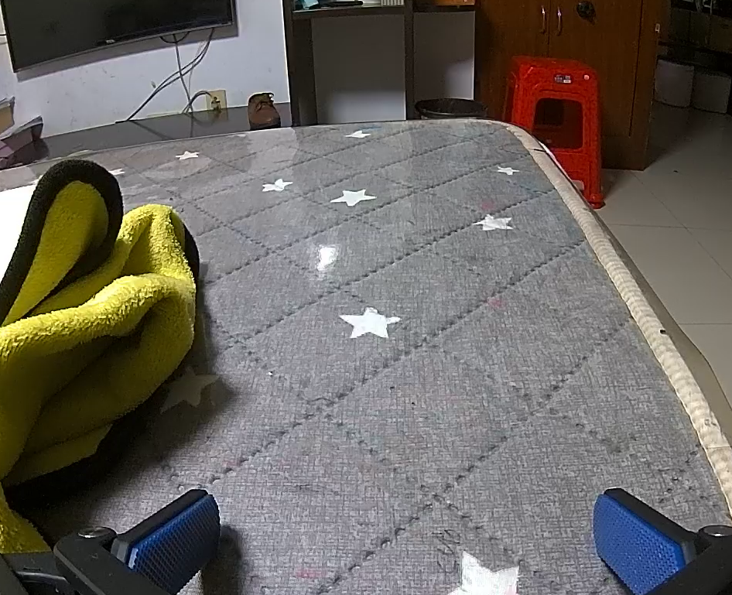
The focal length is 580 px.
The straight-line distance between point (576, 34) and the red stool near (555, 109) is 0.41 m.
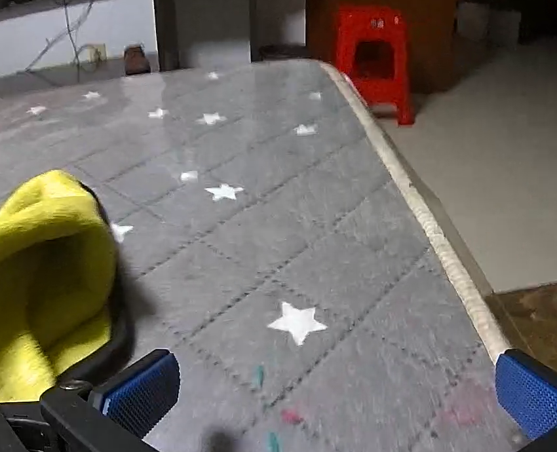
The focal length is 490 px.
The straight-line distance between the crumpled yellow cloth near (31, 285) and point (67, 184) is 0.08 m.
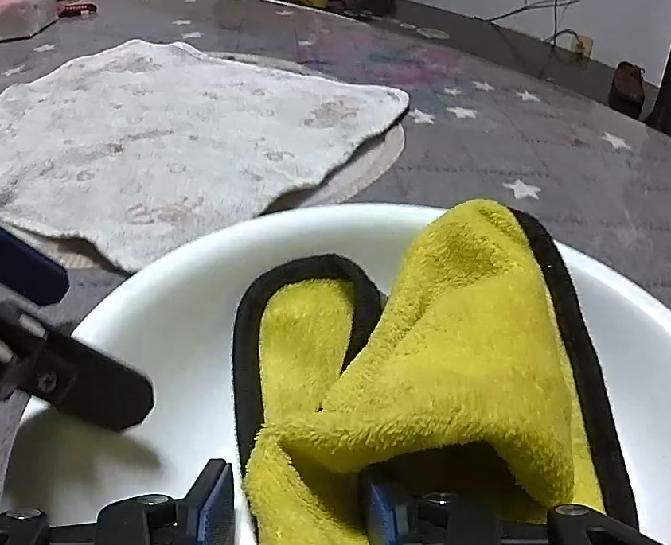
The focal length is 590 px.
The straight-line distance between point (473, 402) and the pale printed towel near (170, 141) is 0.30 m.
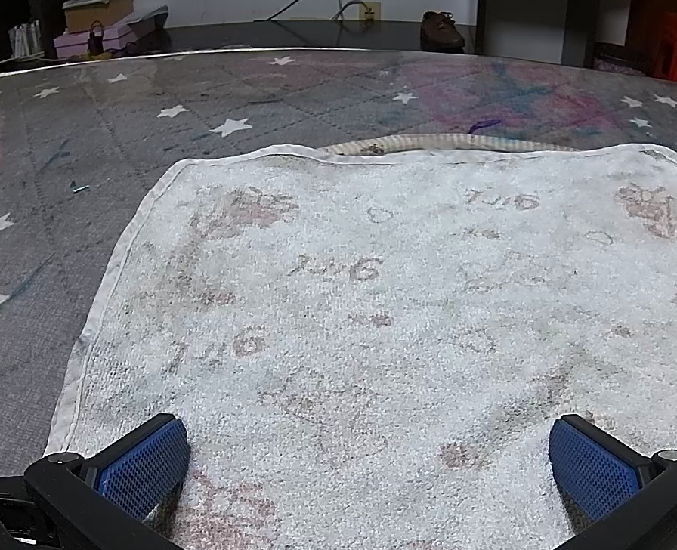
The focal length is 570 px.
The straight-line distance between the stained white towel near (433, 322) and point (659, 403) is 0.08 m.
